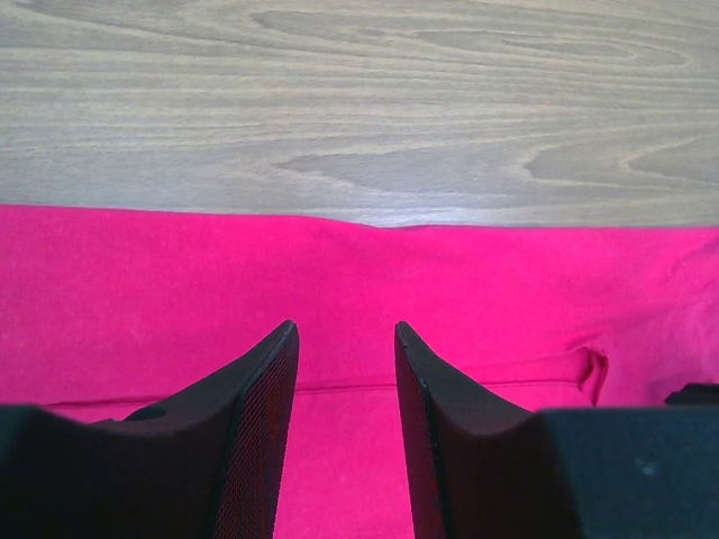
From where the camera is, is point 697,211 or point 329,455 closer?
point 329,455

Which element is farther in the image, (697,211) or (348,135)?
(697,211)

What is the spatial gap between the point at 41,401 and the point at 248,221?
0.14 m

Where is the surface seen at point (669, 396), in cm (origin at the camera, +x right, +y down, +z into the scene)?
(24.5, 9.8, 34.8)

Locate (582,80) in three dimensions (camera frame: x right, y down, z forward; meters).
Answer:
(0.181, -0.161, 0.359)

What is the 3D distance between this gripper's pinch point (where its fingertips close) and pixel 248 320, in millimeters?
131

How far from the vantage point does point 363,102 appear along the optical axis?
0.30m

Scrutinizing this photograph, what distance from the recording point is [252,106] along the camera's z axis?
0.894 ft

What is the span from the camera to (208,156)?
0.864 ft

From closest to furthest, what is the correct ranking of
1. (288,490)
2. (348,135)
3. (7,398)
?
(7,398)
(288,490)
(348,135)

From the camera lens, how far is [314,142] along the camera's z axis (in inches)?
11.21

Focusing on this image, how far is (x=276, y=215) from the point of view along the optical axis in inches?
10.73

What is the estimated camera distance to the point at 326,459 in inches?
10.95

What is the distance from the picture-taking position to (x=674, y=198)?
1.281 ft

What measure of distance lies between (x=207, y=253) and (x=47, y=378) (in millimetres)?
105

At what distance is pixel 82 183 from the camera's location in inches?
9.51

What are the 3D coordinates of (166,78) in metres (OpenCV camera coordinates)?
(-0.115, -0.116, 0.257)

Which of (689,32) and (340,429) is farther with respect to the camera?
(689,32)

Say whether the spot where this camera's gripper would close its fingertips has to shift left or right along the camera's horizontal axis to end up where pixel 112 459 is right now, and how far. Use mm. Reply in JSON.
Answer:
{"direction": "left", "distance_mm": 20}

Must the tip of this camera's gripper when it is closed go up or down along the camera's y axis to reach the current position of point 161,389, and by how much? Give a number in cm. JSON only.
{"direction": "down", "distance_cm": 4.6}

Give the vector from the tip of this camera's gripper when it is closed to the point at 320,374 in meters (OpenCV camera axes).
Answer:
(-0.020, 0.044, 0.129)

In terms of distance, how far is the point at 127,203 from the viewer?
24.9 cm

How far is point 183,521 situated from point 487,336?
0.923 ft

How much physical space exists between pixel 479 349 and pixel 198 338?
0.623 ft

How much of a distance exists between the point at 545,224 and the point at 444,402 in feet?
0.98

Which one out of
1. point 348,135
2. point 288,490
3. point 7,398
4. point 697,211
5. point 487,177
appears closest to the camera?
point 7,398

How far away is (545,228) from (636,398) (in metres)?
0.16
